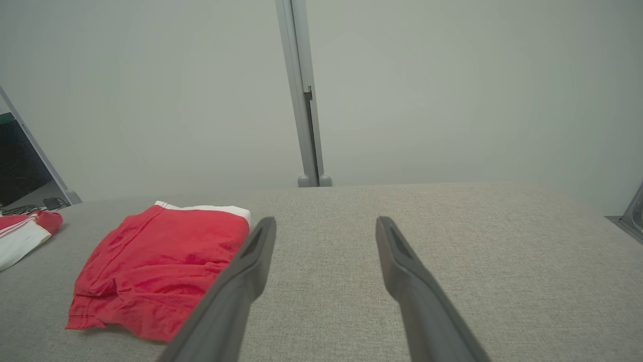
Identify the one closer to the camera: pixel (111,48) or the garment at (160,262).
The garment at (160,262), by the look of it.

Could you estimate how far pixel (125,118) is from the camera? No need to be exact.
I'd estimate 77 centimetres.

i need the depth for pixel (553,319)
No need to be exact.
I'd say 21 centimetres.

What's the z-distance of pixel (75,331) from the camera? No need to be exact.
It's about 25 centimetres away.

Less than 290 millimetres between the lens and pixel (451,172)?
No.

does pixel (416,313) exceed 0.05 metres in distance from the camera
Yes.

